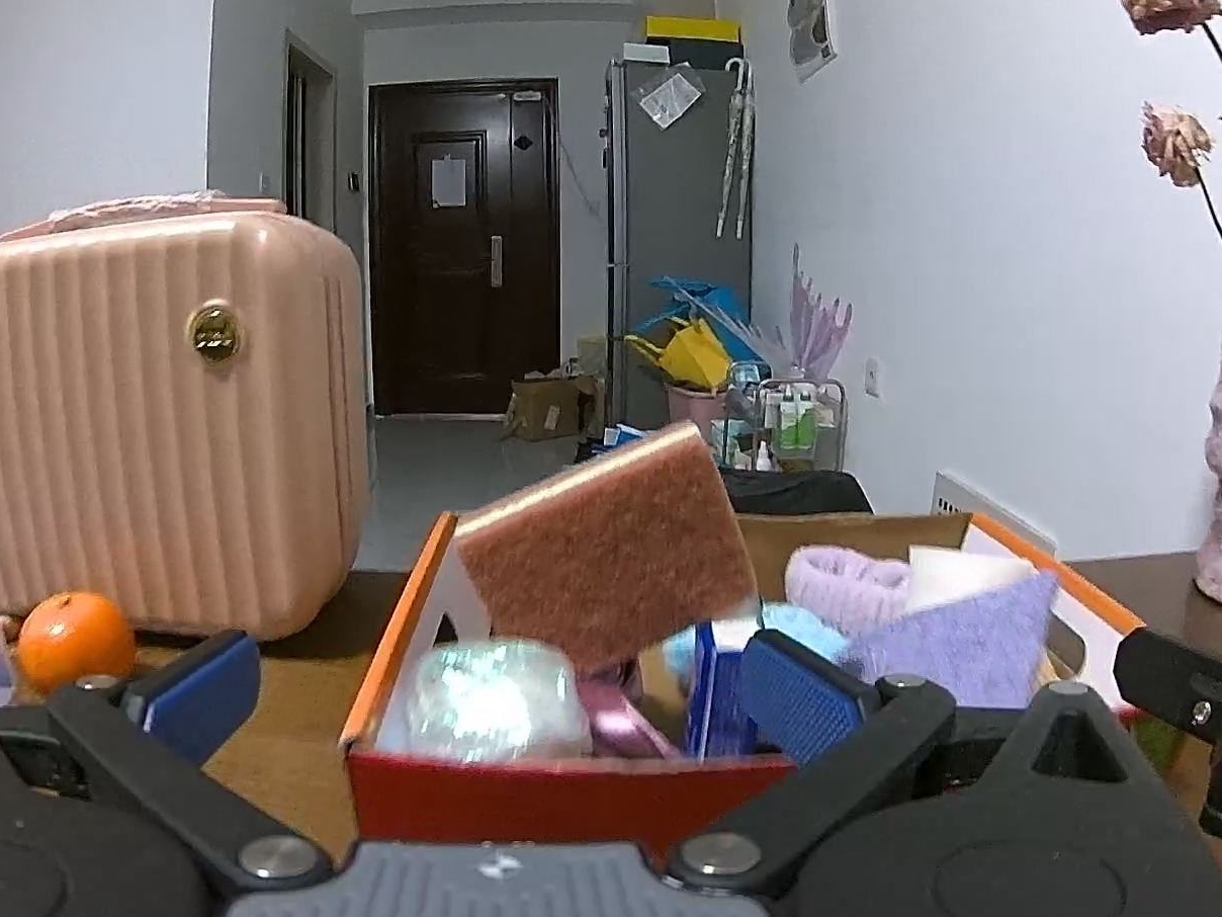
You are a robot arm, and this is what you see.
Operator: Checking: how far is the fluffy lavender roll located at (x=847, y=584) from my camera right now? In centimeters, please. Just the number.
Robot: 35.8
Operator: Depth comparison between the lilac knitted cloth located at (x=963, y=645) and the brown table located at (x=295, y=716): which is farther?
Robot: brown table
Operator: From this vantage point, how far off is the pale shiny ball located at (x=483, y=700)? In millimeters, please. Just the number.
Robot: 223
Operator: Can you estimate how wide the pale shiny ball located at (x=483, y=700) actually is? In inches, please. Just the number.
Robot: 2.2
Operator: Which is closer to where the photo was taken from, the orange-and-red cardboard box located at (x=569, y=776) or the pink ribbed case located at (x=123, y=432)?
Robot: orange-and-red cardboard box
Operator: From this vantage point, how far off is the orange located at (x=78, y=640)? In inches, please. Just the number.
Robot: 12.5
